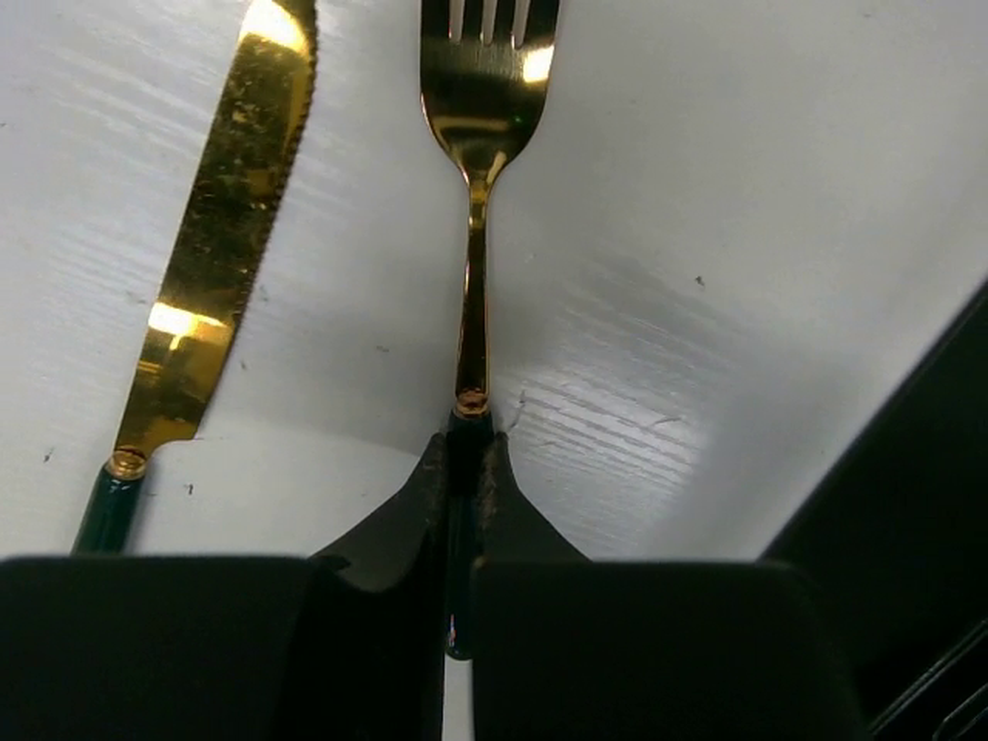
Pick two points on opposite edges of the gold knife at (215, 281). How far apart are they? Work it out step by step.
Real size ≈ 1.7 cm
Opposite edges: (168, 266), (250, 292)
Size in the image = √((250 − 168)² + (292 − 266)²) = 86 px
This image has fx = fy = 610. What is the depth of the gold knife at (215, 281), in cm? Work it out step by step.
Depth = focal length × real size / size in the image = 610 × 1.7 / 86 = 12.1 cm
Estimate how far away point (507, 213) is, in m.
0.124
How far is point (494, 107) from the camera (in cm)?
11.3
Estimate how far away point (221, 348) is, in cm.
13.1
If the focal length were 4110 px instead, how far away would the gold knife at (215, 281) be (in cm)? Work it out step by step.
Depth = focal length × real size / size in the image = 4110 × 1.7 / 86 = 81.2 cm
